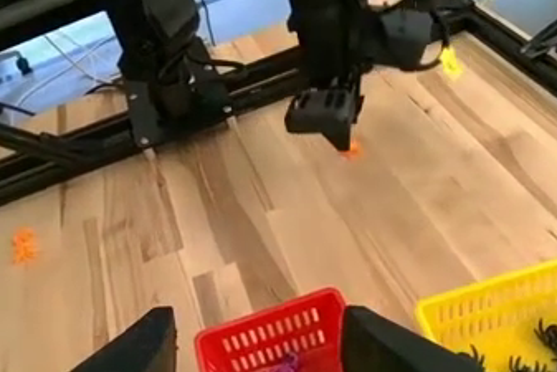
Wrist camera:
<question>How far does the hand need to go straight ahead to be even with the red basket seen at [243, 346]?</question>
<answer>~260mm</answer>
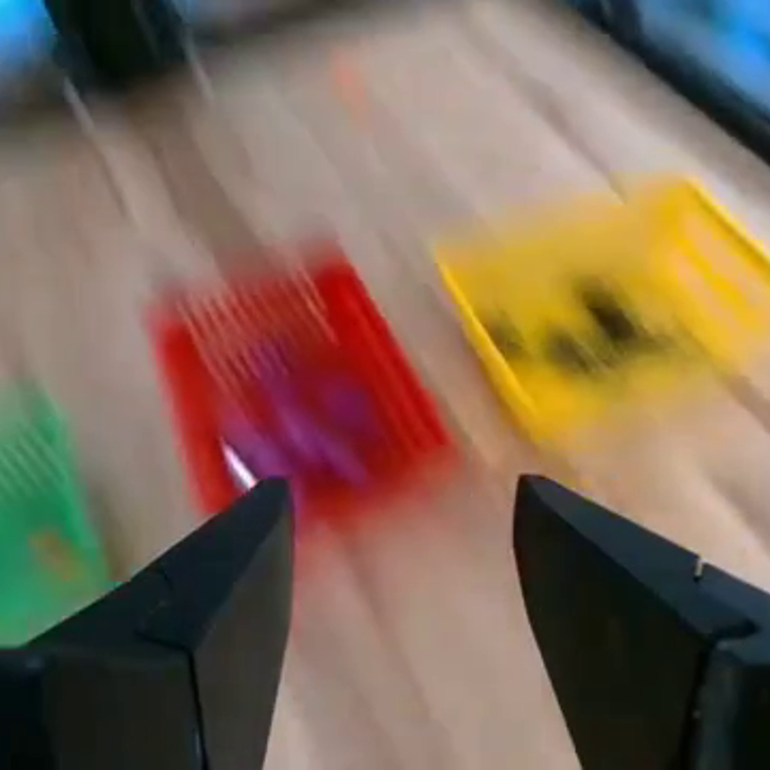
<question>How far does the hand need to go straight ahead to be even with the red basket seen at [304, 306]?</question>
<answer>~293mm</answer>
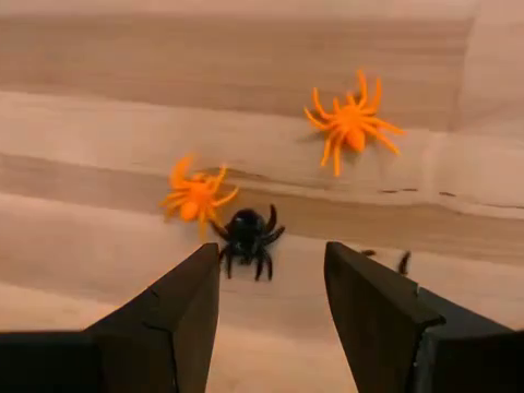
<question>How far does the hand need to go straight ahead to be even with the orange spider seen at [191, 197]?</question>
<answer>~31mm</answer>
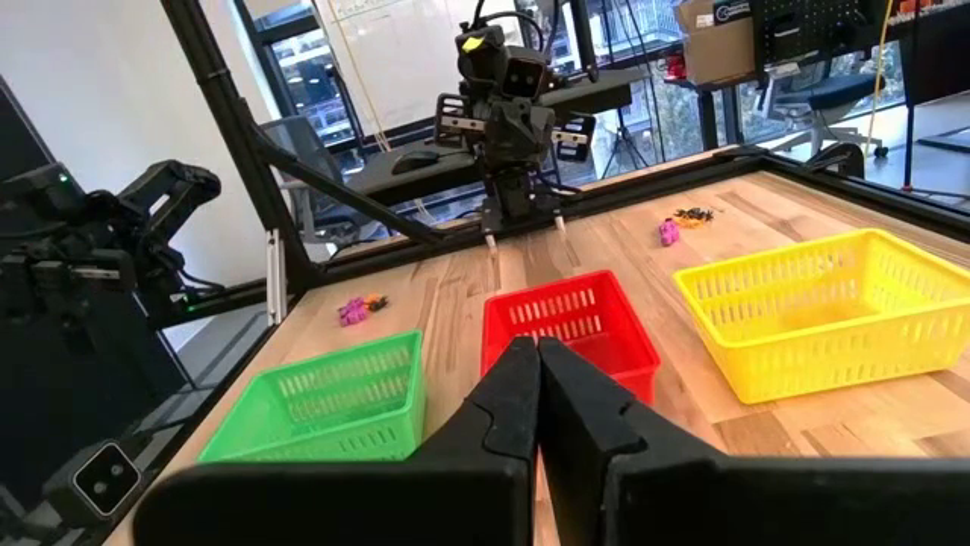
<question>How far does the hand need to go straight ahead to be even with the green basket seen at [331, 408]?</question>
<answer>~268mm</answer>
